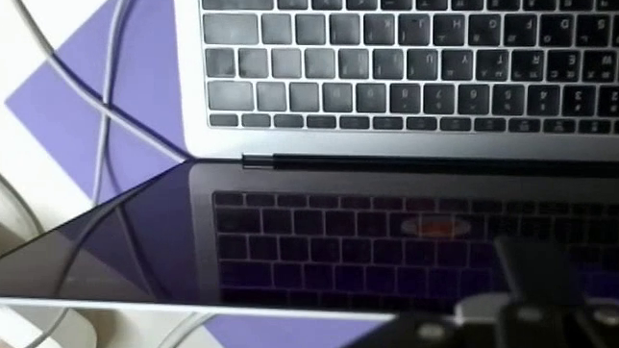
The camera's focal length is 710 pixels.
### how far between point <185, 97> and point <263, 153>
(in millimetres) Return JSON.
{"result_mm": 54}

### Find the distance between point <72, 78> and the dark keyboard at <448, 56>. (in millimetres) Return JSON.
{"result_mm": 220}

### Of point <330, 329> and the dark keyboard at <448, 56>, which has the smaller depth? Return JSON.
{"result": "dark keyboard at <448, 56>"}

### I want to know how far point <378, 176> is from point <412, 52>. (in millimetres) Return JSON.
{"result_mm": 71}

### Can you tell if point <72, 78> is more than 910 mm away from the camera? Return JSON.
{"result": false}

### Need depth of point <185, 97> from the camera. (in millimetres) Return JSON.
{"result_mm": 418}

